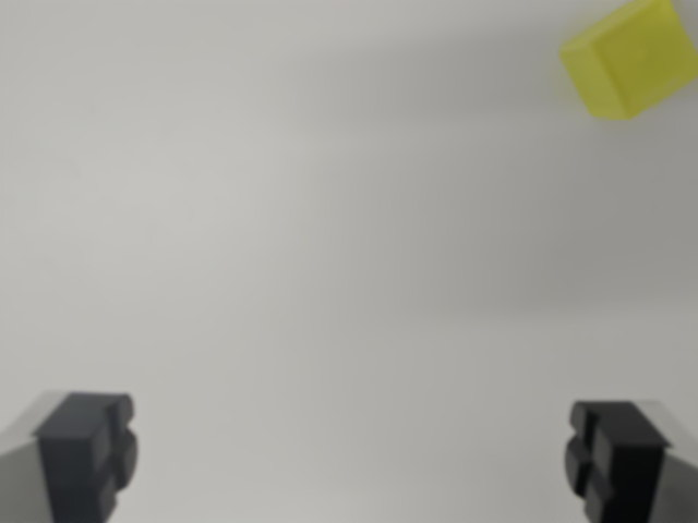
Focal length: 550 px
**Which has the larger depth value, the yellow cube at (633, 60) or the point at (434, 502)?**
The point at (434, 502), I'd say.

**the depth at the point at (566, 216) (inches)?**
Roughly 16.1in.

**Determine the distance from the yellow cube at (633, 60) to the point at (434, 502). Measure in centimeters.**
Estimated: 37.1cm.

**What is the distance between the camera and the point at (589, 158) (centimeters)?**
39.8cm from the camera.

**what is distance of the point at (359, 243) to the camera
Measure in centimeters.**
That's 41.9cm.

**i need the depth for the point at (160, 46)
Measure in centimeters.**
I'd estimate 38.7cm.

